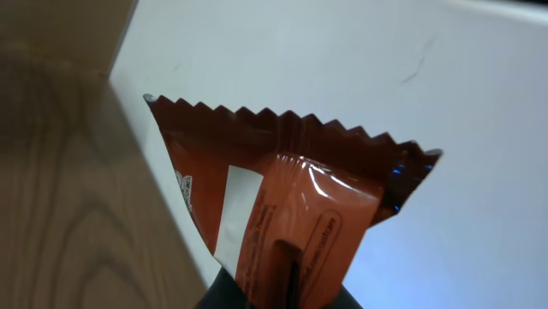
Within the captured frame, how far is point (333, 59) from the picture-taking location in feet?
0.865

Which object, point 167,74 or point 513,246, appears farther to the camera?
point 167,74

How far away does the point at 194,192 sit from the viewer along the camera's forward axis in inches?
3.20

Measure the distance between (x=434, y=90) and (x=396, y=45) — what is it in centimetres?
5.3

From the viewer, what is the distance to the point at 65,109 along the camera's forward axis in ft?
1.633

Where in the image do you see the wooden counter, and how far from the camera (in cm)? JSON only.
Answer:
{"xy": [51, 172], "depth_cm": 35.1}

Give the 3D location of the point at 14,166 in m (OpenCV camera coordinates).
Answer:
(-0.308, 0.016, 0.330)

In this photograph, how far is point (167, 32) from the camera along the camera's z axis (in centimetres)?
52.7

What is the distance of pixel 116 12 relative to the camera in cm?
66.4

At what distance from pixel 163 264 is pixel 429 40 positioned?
13.47 inches

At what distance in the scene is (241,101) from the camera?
0.335m

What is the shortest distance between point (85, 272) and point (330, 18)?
34.4cm

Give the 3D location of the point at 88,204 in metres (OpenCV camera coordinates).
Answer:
(-0.223, 0.063, 0.336)

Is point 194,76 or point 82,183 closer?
point 82,183

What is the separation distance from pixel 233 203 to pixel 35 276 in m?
0.269

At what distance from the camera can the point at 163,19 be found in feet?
1.809

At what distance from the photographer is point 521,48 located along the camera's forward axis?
0.173 meters

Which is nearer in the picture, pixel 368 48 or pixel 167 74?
pixel 368 48
